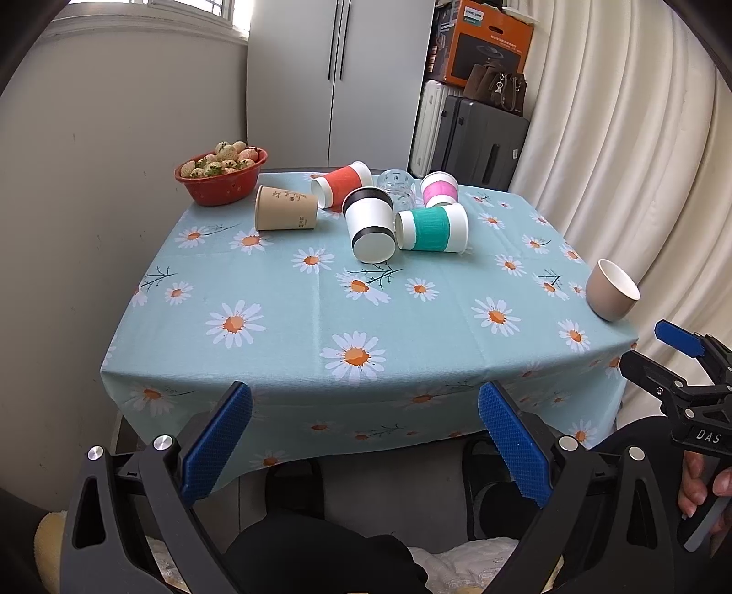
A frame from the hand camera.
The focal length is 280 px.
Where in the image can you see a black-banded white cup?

[369, 224]

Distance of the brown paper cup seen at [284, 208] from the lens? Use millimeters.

364

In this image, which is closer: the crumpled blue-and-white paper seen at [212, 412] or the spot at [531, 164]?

Not visible.

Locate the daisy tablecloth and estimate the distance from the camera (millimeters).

[320, 311], 303 millimetres

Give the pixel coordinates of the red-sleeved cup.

[342, 183]

